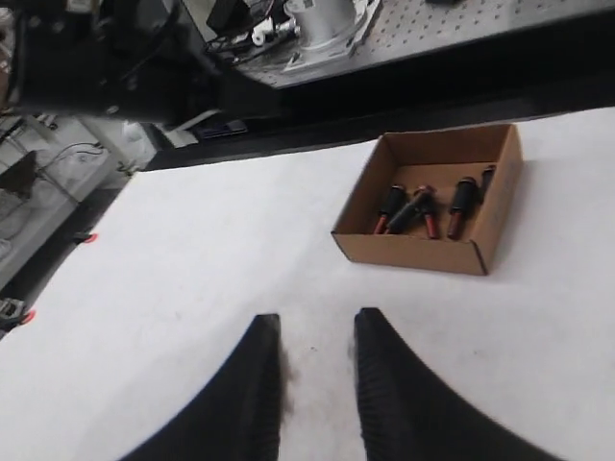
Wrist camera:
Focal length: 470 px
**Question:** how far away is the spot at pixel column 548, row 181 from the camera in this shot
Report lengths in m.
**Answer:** 0.47

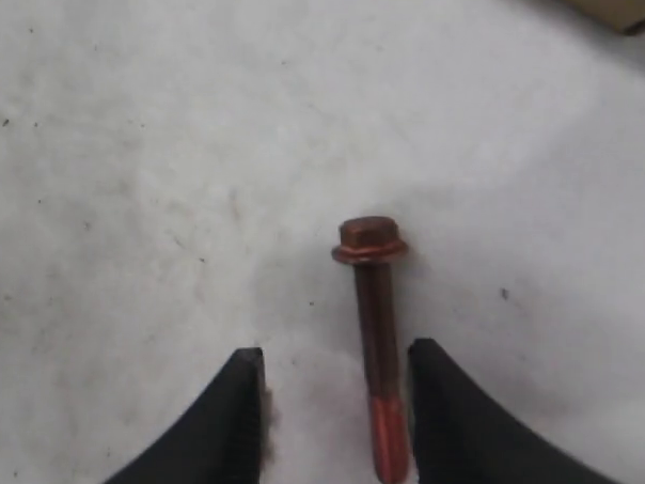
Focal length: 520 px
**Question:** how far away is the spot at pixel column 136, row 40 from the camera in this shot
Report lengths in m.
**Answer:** 0.15

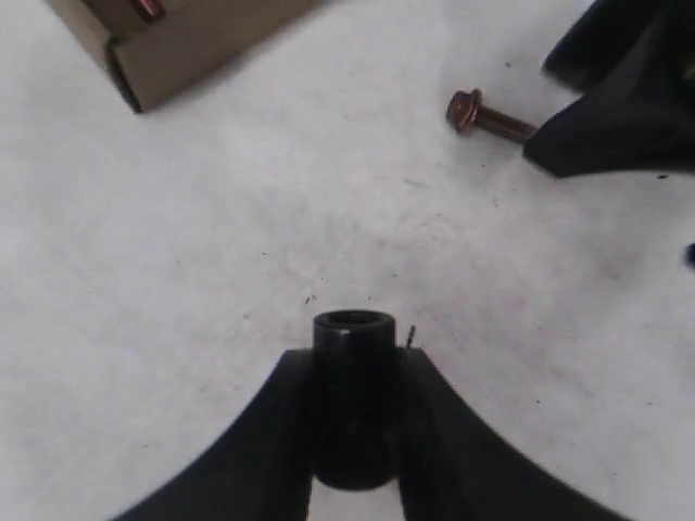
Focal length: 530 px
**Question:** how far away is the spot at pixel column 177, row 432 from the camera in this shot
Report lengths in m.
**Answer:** 0.20

